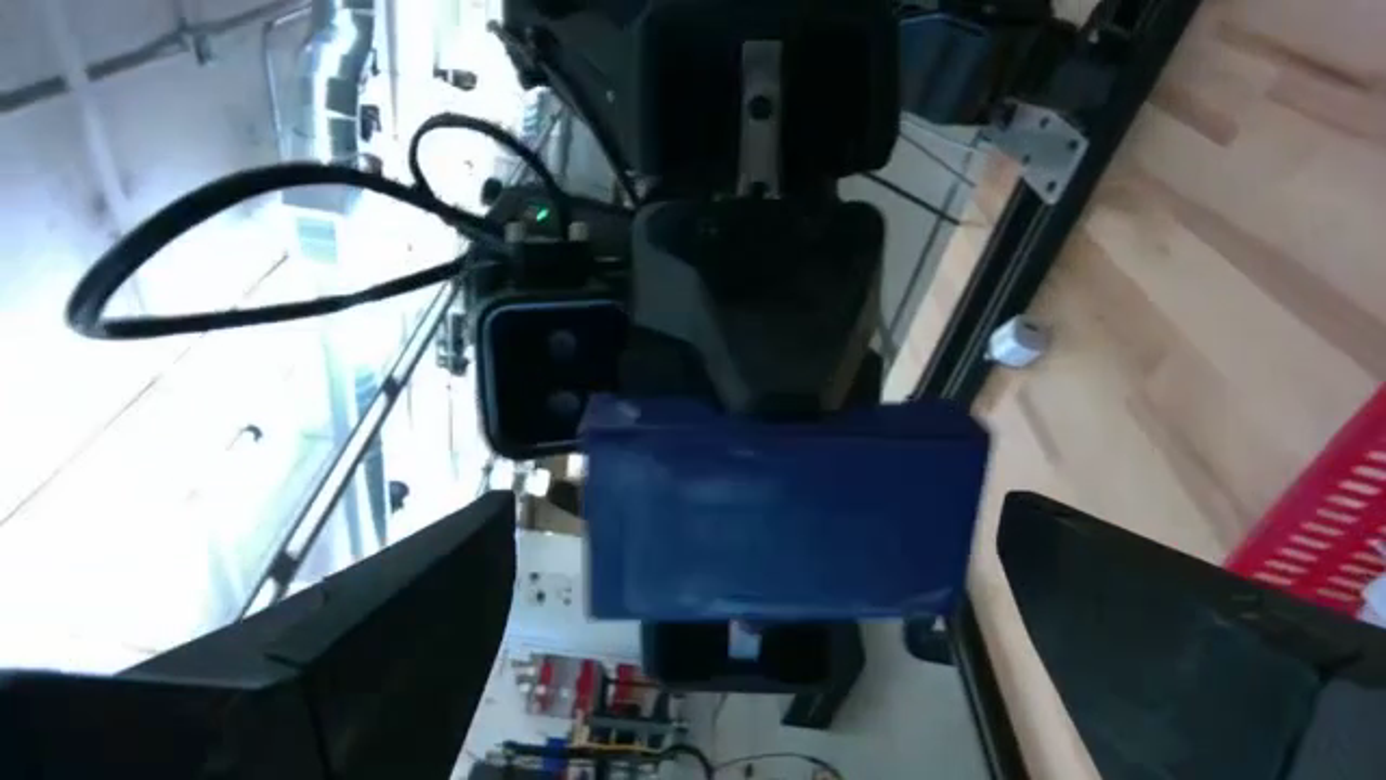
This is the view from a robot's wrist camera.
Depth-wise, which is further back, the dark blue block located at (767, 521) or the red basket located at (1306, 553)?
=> the red basket
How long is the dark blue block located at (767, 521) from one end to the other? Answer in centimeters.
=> 6.1 centimeters
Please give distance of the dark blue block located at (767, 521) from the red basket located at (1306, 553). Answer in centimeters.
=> 27.9 centimeters
